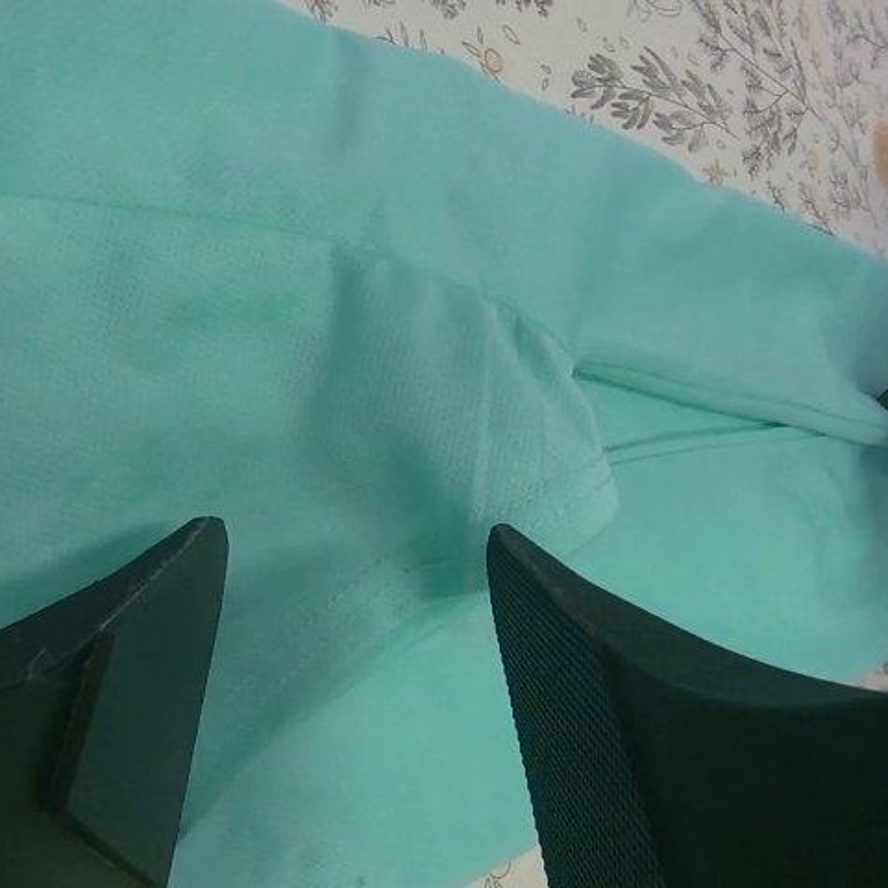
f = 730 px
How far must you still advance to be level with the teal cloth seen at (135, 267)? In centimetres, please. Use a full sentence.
Projected onto the approach axis, the distance from the fingertips to the teal cloth seen at (135, 267) comes to 4.4 centimetres.
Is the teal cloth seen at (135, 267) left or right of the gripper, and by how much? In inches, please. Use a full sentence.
The left/right displacement of the teal cloth seen at (135, 267) relative to the tool tip is 1.8 inches to the left.
